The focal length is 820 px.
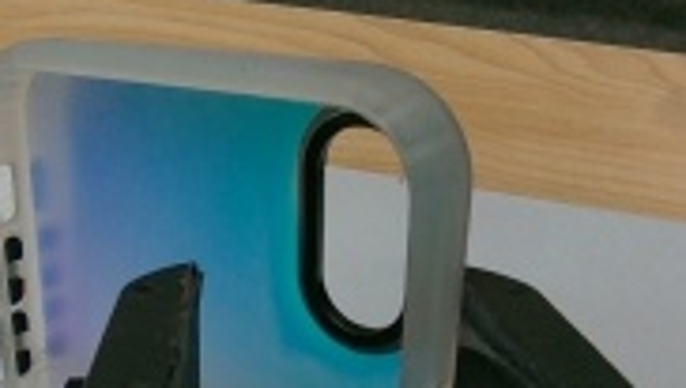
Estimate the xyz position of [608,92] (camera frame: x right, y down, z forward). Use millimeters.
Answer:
(95, -36, 313)

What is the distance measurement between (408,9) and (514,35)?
1.004m

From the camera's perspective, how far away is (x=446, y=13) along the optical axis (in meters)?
1.302

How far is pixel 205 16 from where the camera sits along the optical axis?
34.0cm

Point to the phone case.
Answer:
(209,303)

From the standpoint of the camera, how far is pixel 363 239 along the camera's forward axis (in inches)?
9.58

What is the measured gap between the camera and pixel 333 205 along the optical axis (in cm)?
25.2

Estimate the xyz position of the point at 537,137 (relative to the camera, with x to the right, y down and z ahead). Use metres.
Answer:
(0.066, -0.019, 0.298)

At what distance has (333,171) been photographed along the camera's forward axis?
261 mm

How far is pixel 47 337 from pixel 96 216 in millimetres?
22

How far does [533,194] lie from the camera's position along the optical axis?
0.283 metres

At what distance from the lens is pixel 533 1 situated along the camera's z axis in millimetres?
1319

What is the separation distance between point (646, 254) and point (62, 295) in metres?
0.182

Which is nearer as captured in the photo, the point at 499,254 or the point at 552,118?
the point at 499,254

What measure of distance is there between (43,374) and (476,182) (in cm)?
19.5

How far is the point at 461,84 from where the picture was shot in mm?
314
